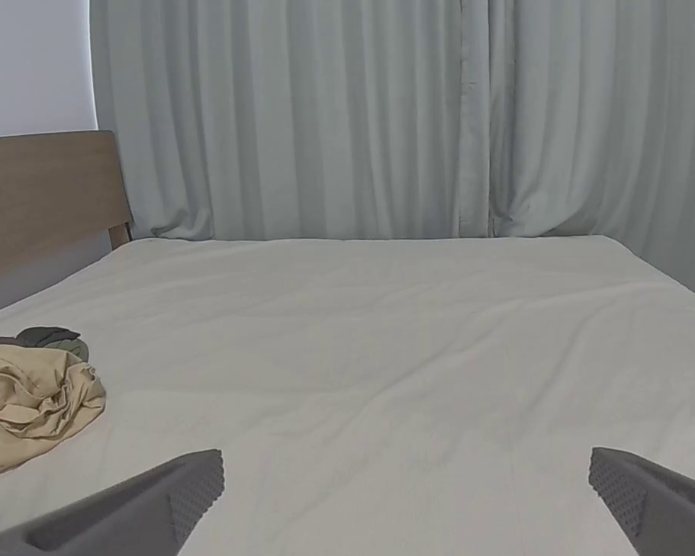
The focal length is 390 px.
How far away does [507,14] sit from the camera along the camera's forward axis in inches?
43.40

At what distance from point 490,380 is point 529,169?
983mm

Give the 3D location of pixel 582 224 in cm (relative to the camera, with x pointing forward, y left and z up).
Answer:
(130.0, -86.8, 19.4)

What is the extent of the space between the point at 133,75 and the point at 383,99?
0.991 meters

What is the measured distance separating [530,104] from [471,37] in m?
0.308

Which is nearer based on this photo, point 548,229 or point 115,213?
point 548,229

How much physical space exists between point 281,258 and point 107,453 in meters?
0.872

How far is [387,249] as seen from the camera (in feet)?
4.346

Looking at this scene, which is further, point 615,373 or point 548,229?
point 548,229

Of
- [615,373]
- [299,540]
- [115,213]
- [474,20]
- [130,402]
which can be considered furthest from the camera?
[115,213]

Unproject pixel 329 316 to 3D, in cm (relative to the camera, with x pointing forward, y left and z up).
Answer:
(86.4, 3.9, -8.3)

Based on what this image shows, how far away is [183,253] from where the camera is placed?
4.547 ft

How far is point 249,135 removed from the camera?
4.725ft

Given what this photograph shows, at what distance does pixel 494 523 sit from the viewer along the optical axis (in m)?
0.350

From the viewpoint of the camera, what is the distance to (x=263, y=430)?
530 mm

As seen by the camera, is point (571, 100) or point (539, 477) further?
point (571, 100)

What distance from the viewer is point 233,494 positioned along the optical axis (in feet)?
1.411

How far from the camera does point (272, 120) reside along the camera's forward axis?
139.9 centimetres

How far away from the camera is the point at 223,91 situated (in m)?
1.395

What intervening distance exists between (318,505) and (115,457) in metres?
0.297

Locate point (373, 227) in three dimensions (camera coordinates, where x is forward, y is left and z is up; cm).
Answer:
(149.0, -9.6, 19.0)

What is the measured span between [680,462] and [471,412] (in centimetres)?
28.5

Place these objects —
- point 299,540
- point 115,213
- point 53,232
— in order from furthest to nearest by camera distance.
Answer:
1. point 115,213
2. point 53,232
3. point 299,540
